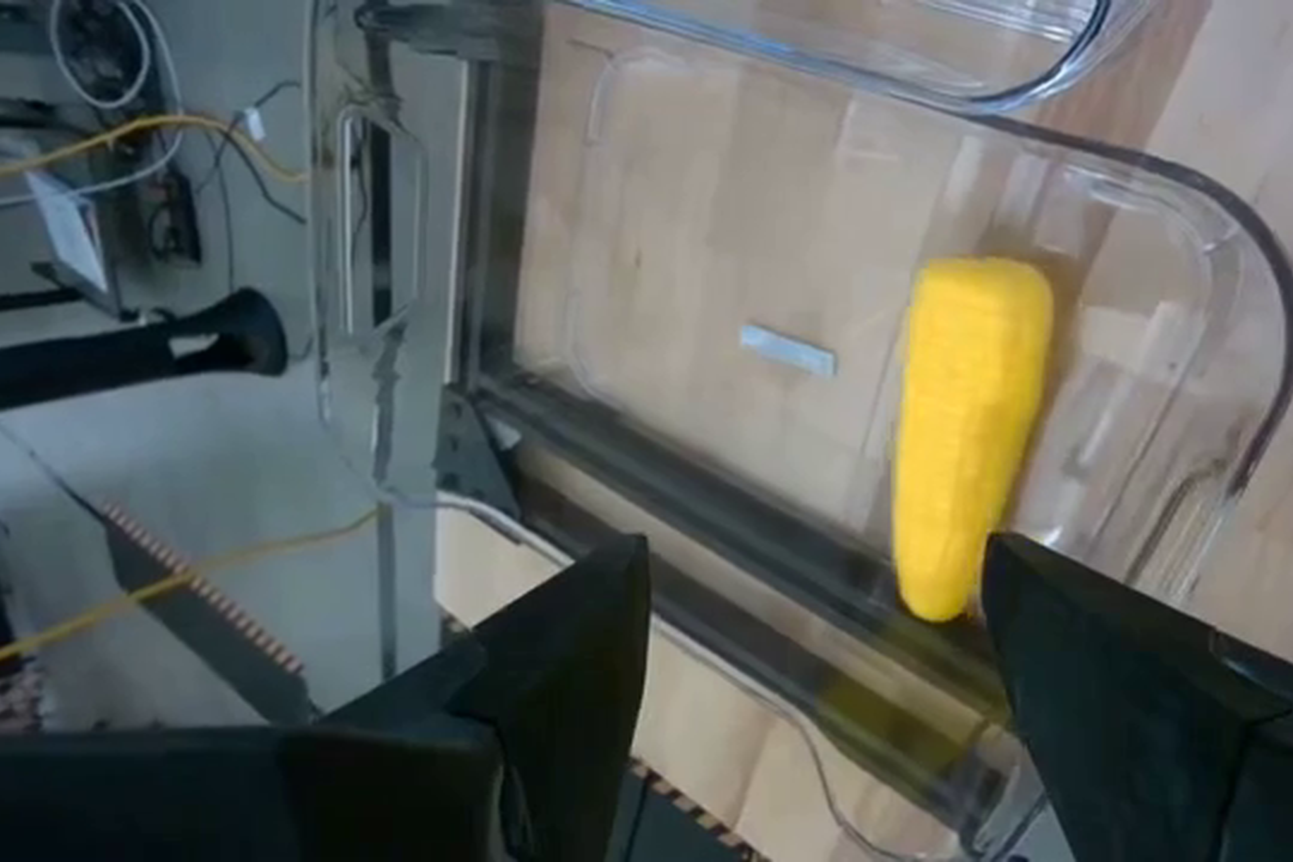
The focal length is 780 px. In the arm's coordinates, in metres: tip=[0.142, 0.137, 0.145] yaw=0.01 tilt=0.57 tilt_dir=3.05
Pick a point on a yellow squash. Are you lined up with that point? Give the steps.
Yellow squash: at (966, 432)
Going straight down, the gripper lands at: (1060, 371)
Offset right in the image ~ -0.019 m
Offset up in the image ~ -0.016 m
Image right, in the arm's axes = (cos(yaw), sin(yaw)) = (cos(0.01), sin(0.01)) = (1.000, 0.010)
Image up, in the arm's axes = (-sin(yaw), cos(yaw)) = (-0.010, 1.000)
Move = offset right * image right + offset up * image up = -0.019 * (1.000, 0.010) + (-0.016) * (-0.010, 1.000) = (-0.019, -0.016) m
Target = tip + move = (0.142, 0.137) + (-0.019, -0.016) = (0.123, 0.121) m
Distance to move = sqrt((-0.019)**2 + (-0.016)**2) = 0.025 m
Lined up (within 0.02 m)? 0.025 >= 0.02, so no
